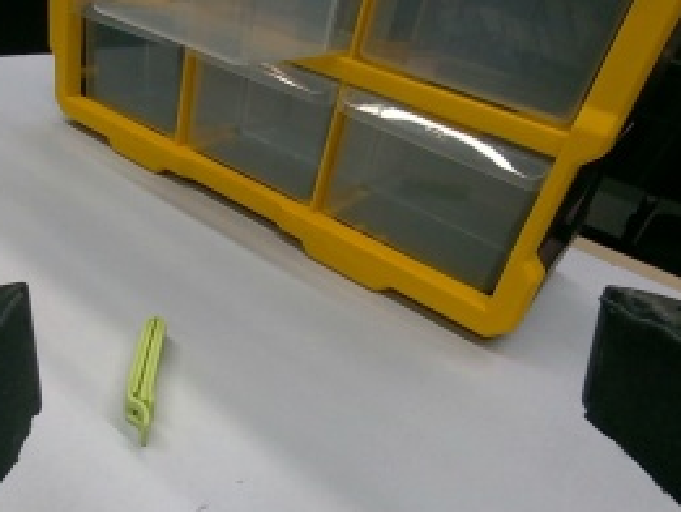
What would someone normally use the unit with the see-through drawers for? It is normally used to store and sort small items.
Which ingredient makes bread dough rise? Yeast
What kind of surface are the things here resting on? They are resting on a plain white, flat surface like a tabletop.
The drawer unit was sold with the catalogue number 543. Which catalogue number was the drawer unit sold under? Number 543
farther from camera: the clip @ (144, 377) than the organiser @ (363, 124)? no
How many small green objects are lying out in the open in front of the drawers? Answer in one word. One
